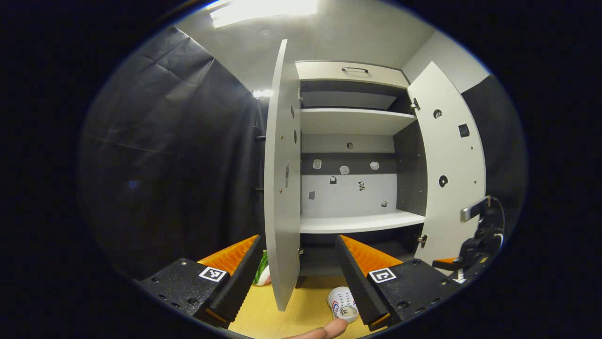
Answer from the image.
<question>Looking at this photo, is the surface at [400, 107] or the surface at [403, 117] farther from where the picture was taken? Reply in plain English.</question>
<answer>Of the surface at [400, 107] and the surface at [403, 117], the more distant from the viewpoint is the surface at [400, 107].</answer>
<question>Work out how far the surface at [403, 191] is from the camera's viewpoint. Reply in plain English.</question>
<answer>From the viewpoint of this photo, the surface at [403, 191] is 58.9 cm away.</answer>
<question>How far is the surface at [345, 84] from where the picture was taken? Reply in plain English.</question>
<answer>The camera depth at the surface at [345, 84] is 51.7 cm.</answer>
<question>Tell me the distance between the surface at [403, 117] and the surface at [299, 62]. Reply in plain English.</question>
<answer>Straight-line distance, the surface at [403, 117] to the surface at [299, 62]: 52.2 cm.</answer>
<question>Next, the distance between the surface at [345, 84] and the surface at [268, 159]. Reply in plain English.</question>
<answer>The surface at [345, 84] and the surface at [268, 159] are 55.8 cm apart.</answer>
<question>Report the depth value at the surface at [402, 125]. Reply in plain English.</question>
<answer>The surface at [402, 125] has a depth from the camera of 53.7 cm.</answer>
